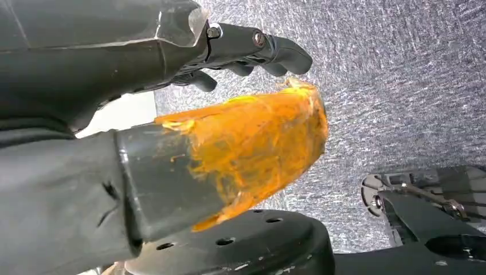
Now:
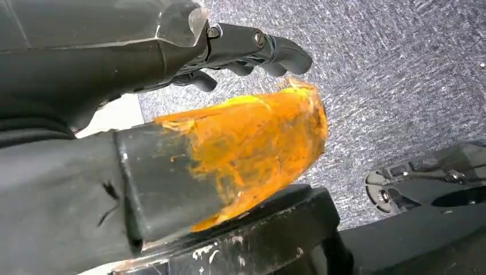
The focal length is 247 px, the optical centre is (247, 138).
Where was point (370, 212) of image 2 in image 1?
[360, 212]
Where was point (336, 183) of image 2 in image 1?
[333, 177]
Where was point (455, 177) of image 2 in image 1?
[454, 207]
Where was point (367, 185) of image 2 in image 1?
[363, 186]
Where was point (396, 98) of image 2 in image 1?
[413, 107]
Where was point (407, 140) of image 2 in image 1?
[413, 151]
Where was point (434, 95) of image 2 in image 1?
[454, 111]
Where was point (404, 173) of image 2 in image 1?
[403, 184]
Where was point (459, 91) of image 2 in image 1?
[480, 113]
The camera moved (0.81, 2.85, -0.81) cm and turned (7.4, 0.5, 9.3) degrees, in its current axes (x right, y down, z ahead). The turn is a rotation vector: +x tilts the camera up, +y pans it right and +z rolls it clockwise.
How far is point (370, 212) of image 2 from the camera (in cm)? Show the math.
Match in image 1: (360, 212)
Lens distortion: small
With the camera's turn undone = (360, 212) rotated by (-7.4, -0.5, -9.3) degrees = (376, 227)
Shift in y = 227 - 212 = 15 px
Pixels from centre = 227 - 138 = 89 px
Depth = (focal length * move down - pixels from centre * move ahead) / shift = (247 * 2.85 - 89 * (-0.81)) / 15 = (703.95 - (-72.09)) / 15 = 776.04 / 15 = 51.7 cm
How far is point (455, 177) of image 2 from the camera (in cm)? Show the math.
Match in image 1: (454, 207)
Lens distortion: small
With the camera's turn undone = (454, 207) rotated by (-7.4, -0.5, -9.3) degrees = (469, 206)
Shift in y = 206 - 177 = 29 px
Pixels from centre = 206 - 138 = 68 px
Depth = (focal length * move down - pixels from centre * move ahead) / shift = (247 * 2.85 - 68 * (-0.81)) / 29 = (703.95 - (-55.08)) / 29 = 759.03 / 29 = 26.2 cm
